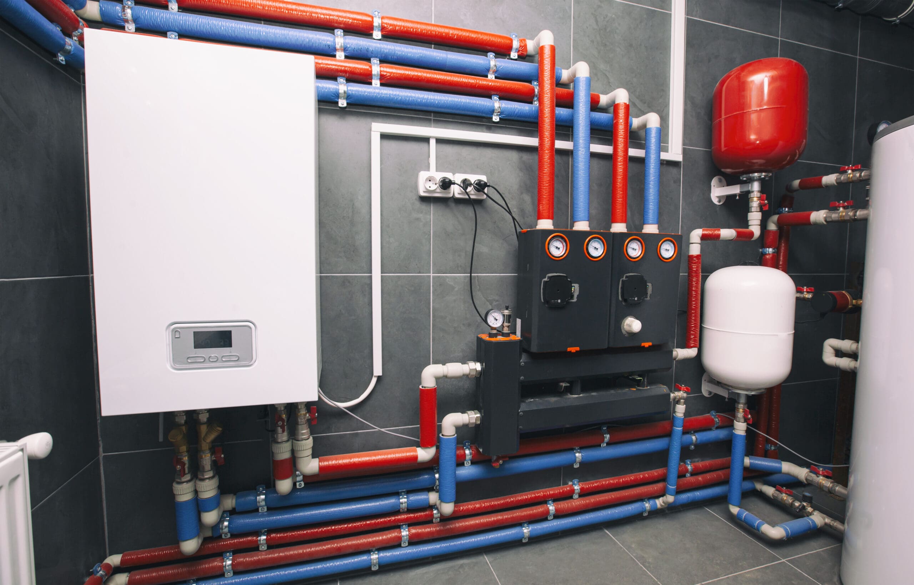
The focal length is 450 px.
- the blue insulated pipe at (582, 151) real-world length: 0.42 m.
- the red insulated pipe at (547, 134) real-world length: 0.49 m.
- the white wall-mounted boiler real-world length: 0.75 m.
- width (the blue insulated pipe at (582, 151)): 0.05 m.
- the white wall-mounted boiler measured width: 0.46 m.
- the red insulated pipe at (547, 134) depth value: 1.28 m.
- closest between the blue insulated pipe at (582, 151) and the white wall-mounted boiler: The white wall-mounted boiler.
